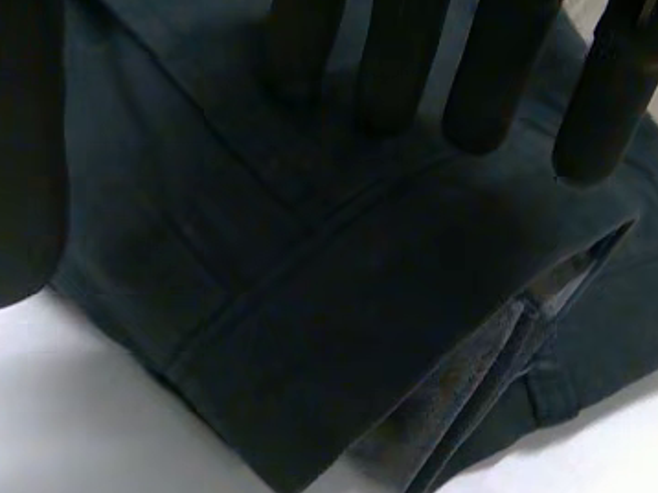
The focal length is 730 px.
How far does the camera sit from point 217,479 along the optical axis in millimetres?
177

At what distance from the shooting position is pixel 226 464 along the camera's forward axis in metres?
0.181

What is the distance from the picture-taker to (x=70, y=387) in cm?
17.5

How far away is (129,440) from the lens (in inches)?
6.80

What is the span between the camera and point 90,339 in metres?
0.185

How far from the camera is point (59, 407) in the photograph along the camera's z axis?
6.69 inches

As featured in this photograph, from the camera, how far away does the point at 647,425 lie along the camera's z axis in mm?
282

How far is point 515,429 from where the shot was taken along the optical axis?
0.224 m
